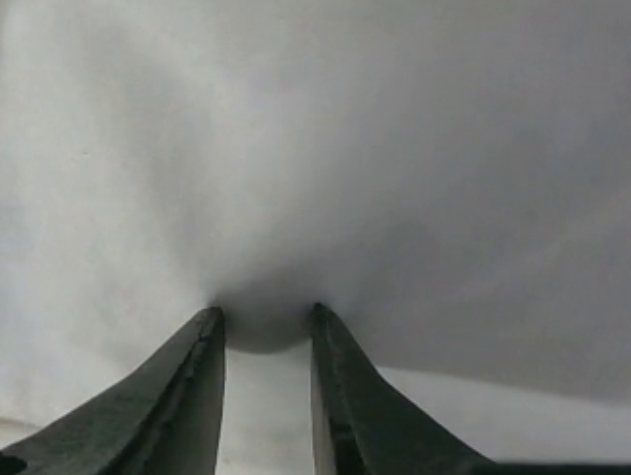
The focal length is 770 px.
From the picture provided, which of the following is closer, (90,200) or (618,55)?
(618,55)

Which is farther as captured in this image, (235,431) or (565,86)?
(235,431)

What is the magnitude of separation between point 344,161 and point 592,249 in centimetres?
4.3

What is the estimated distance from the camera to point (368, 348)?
0.488ft

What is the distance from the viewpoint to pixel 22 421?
0.179m

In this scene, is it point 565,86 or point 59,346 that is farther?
point 59,346

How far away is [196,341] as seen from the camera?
0.126m

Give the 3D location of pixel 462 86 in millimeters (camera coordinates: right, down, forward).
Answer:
(22, -22, 114)

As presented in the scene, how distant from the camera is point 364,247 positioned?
0.432ft

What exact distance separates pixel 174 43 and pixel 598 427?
4.15 inches

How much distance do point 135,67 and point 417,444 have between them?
7.4cm

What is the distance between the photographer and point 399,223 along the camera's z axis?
0.128m

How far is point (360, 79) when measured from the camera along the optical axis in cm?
11.6

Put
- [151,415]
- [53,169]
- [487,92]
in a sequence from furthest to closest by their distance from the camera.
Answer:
[53,169] > [487,92] > [151,415]

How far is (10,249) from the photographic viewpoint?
0.504 feet

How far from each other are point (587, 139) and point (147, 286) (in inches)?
3.31

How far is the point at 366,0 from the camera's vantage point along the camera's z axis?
0.109 metres

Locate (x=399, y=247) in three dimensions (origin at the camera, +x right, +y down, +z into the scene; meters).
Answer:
(0.014, 0.002, 0.131)

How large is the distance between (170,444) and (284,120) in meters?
0.052

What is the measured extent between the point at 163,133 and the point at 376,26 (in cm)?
4.0

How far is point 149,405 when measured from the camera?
3.78 inches

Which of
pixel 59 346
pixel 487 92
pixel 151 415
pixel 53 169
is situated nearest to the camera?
pixel 151 415

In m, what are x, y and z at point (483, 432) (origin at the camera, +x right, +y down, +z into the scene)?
(0.033, 0.039, 0.154)
